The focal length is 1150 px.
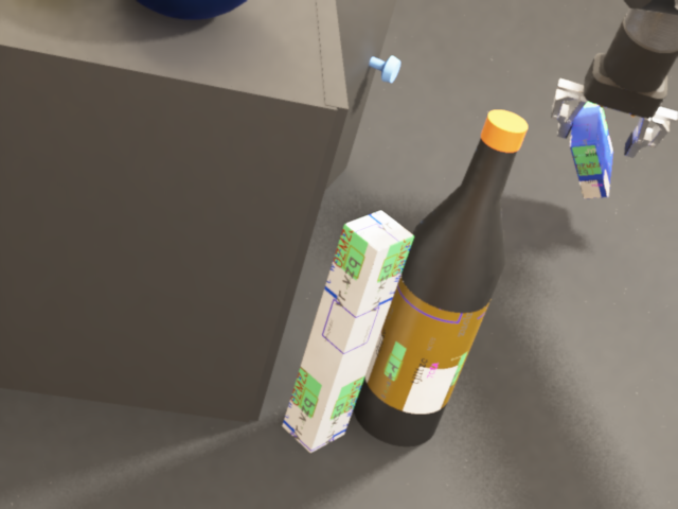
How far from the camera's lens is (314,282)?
1.131m

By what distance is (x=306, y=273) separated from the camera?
1.140 metres

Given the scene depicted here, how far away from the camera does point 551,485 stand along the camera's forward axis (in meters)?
0.986

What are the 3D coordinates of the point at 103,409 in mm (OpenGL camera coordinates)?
(-189, -125, -926)

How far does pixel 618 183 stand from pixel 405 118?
28.0 centimetres

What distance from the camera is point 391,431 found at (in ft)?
3.176

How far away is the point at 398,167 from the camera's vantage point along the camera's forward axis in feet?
4.429

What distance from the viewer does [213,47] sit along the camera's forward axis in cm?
81.2

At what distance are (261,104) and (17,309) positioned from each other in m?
0.255

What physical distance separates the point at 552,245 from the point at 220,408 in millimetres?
505

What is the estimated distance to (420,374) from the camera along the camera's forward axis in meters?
0.930

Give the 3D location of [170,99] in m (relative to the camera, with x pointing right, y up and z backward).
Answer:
(-0.113, 0.104, -0.771)

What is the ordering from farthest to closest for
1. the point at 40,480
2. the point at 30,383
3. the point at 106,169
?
the point at 30,383 → the point at 40,480 → the point at 106,169

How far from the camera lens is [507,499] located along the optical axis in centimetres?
95.9

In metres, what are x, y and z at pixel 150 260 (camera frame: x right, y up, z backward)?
(-0.139, -0.004, -0.850)

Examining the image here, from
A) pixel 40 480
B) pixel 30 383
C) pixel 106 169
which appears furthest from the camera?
pixel 30 383

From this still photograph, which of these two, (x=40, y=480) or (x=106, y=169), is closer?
(x=106, y=169)

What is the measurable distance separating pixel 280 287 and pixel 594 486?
34.2cm

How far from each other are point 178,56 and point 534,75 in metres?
0.954

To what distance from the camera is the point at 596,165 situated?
1229mm

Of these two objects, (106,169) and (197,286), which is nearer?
(106,169)

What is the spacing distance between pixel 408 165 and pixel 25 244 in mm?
613
